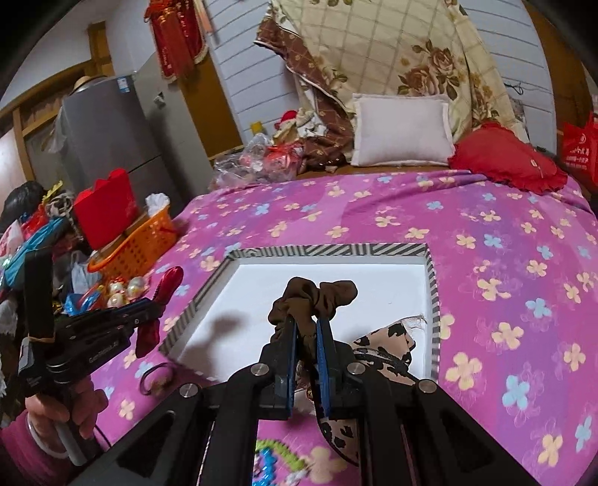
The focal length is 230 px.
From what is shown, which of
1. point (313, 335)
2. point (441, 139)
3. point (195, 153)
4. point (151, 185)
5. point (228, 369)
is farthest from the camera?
point (195, 153)

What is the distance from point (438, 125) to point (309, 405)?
3.166ft

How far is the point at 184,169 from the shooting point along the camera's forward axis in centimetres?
152.6

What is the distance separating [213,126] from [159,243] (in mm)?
1018

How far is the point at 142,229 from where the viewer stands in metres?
0.54

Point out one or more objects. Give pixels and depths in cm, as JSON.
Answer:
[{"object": "leopard scarf", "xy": [388, 336], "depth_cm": 13.0}, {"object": "brown scrunchie", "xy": [312, 295], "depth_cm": 14.1}]

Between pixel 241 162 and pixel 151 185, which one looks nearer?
pixel 241 162

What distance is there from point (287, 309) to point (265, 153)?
38.94 inches

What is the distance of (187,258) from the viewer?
0.54 meters

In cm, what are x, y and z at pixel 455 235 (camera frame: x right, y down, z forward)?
(26.0, -5.2, 32.4)

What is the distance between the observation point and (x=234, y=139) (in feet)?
4.00

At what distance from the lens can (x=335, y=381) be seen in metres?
0.07

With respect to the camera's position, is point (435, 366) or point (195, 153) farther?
point (195, 153)

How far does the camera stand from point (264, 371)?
0.08 m

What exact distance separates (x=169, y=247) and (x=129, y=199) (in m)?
0.20

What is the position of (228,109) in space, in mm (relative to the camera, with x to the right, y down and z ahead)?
(-426, -922, 1087)

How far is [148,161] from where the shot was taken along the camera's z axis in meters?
1.13

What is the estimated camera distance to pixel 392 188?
455 mm
